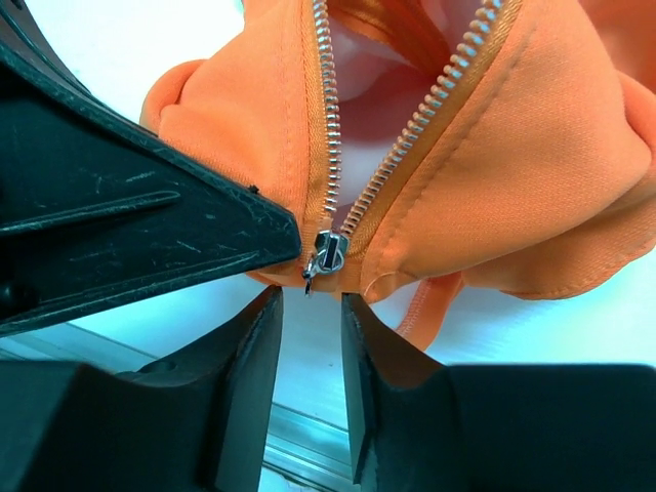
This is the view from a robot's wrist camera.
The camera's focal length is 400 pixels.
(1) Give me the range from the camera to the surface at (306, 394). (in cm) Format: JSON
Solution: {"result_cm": 27.1}
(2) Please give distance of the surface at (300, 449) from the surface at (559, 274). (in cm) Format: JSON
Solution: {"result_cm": 19.9}
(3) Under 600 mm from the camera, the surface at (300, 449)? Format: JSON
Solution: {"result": true}
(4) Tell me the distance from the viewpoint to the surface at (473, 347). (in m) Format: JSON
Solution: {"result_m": 0.255}
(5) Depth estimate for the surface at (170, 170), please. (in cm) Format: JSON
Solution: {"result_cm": 10.7}
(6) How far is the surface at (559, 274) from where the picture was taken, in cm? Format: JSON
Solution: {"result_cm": 15.1}
